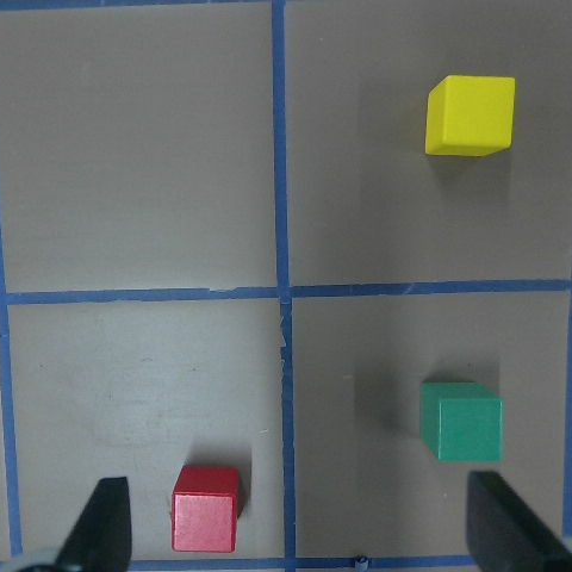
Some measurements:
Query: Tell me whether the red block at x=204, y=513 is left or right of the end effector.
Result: left
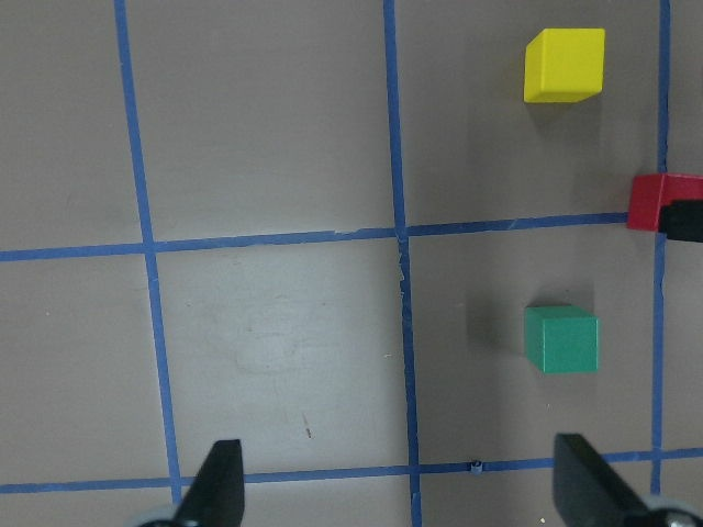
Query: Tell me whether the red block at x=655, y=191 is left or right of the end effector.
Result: right
